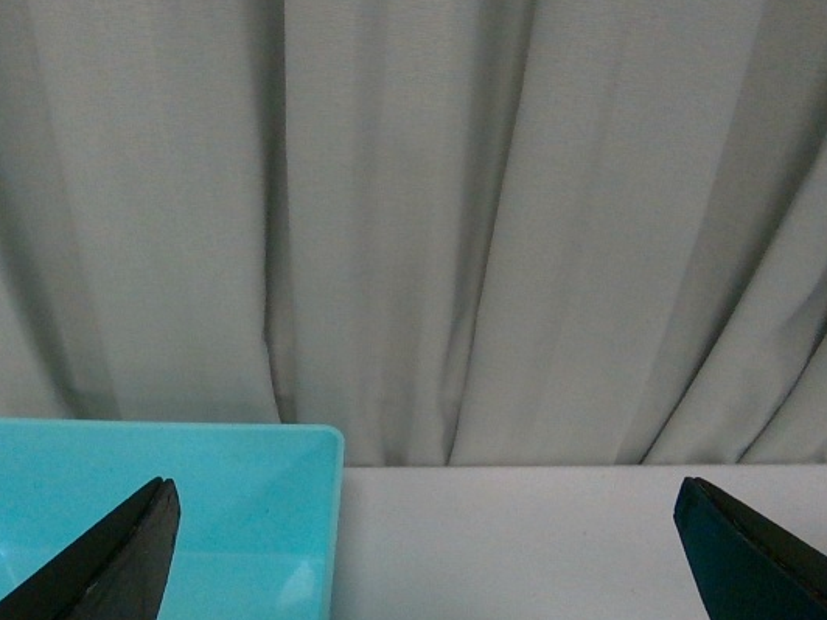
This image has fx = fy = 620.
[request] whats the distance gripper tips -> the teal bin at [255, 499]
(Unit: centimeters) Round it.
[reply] roughly 30 cm
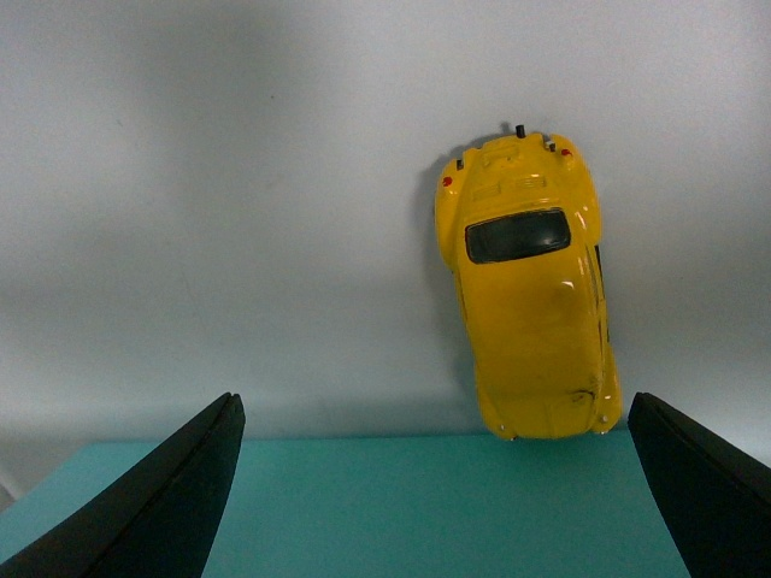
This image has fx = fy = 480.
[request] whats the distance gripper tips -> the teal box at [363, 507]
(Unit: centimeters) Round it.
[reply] roughly 9 cm
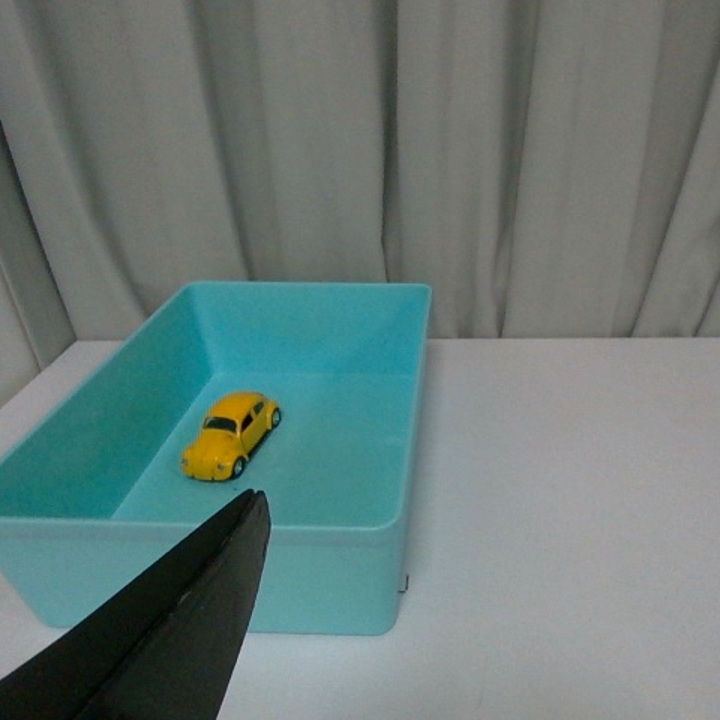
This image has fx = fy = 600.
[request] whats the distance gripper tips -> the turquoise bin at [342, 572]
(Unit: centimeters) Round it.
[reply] roughly 24 cm
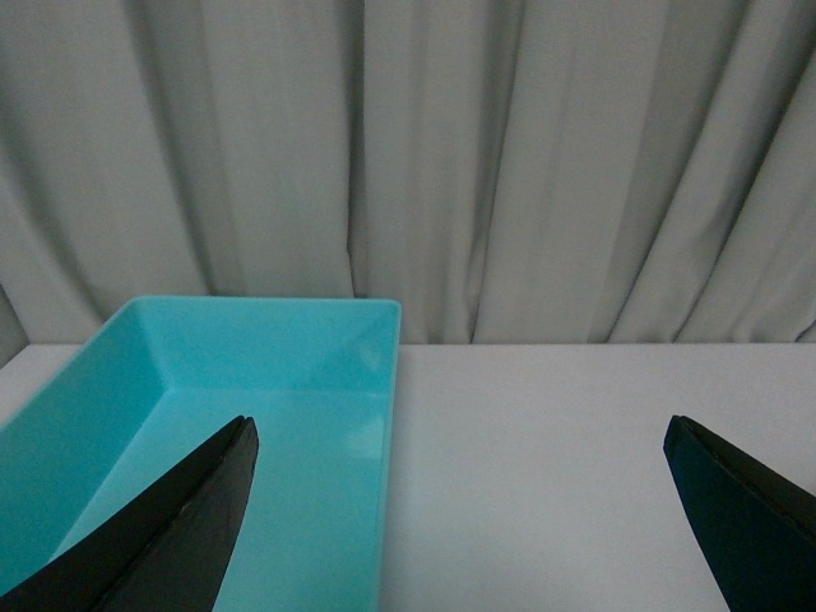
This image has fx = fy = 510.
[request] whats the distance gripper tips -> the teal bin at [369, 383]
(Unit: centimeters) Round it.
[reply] roughly 37 cm
